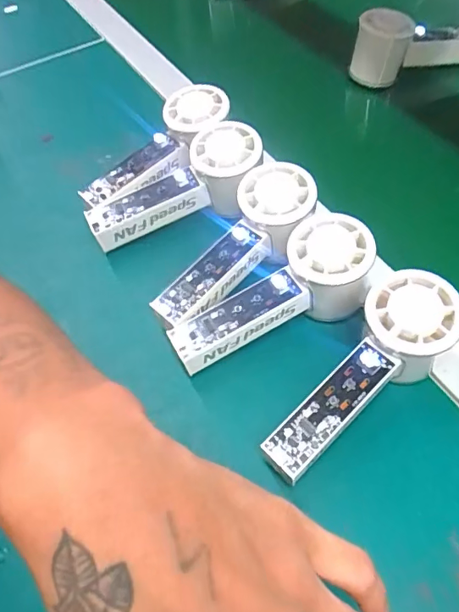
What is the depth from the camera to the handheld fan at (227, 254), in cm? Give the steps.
Edge pixels: (301, 168), (164, 321)
Physical size across the line of sight ≈ 15.1 cm
Apparent size = √((301 − 164)² + (321 − 168)²) = 205 px
Focal length ≈ 490 px
Depth = focal length × physical size / apparent size = 490 × 15.1 / 205 = 36.1 cm
